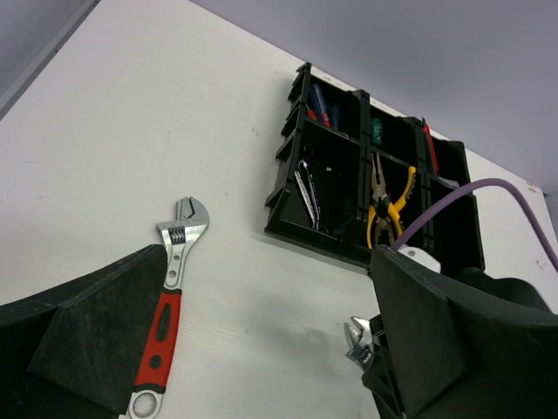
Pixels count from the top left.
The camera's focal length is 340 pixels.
(1) Starting at the wrench at (179, 235) and applying the offset to the pliers at (382, 213) twice, on which side of the pliers at (382, 213) do you land, left or right?
Solution: right
(2) Turning the picture 90 degrees anticlockwise into portrait, which half would hold the wrench at (179, 235), the top or bottom?
Solution: bottom
(3) Pushed sideways the short way to the frame's border, which border does the pliers at (382, 213) hit, left or right?
Solution: right
